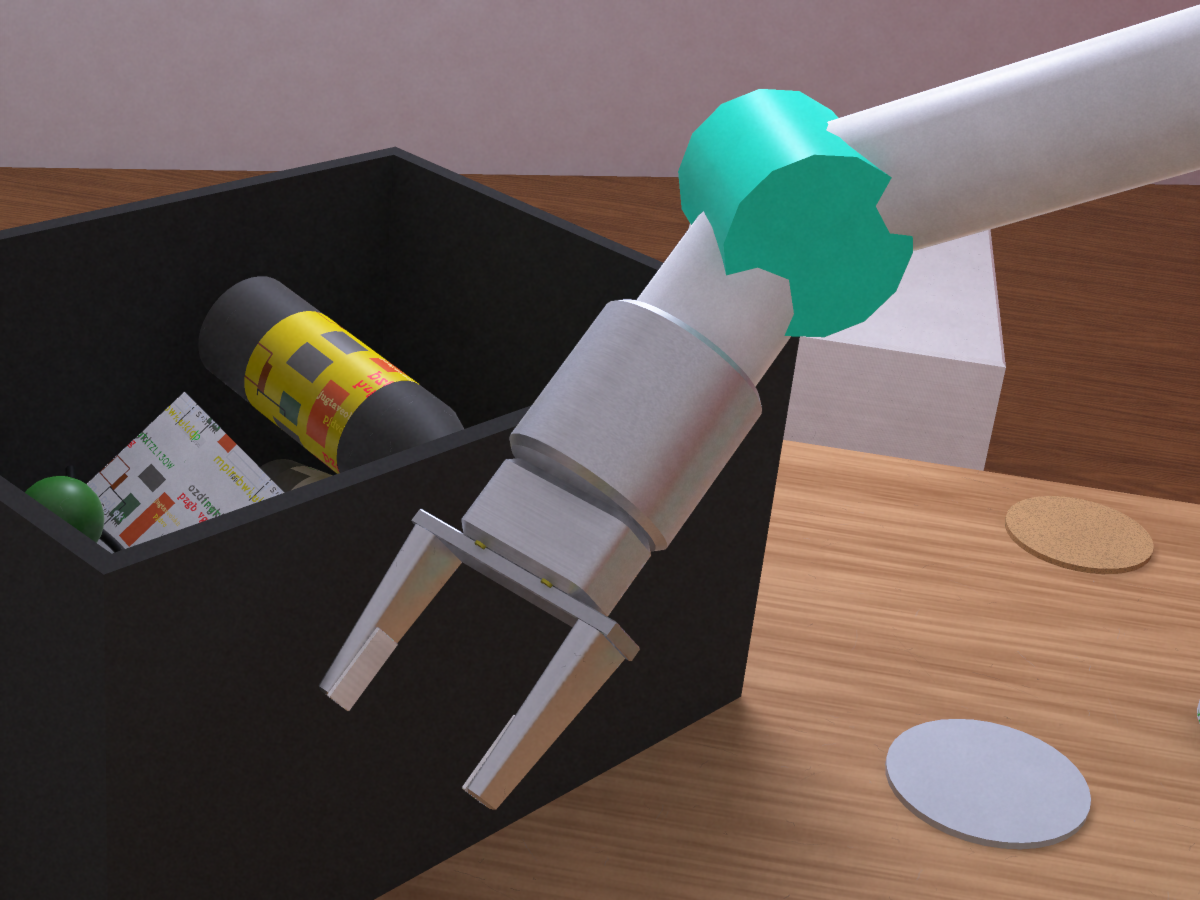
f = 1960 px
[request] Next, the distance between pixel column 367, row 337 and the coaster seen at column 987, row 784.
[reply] Approx. 17.4 inches
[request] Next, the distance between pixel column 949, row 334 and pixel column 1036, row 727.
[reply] Approx. 39.9 inches
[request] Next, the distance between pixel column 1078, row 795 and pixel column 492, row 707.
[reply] Approx. 12.6 inches
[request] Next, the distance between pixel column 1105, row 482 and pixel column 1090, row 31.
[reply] Approx. 60.9 inches
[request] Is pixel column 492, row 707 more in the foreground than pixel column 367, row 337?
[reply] Yes
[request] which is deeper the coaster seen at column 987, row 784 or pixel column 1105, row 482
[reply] Pixel column 1105, row 482
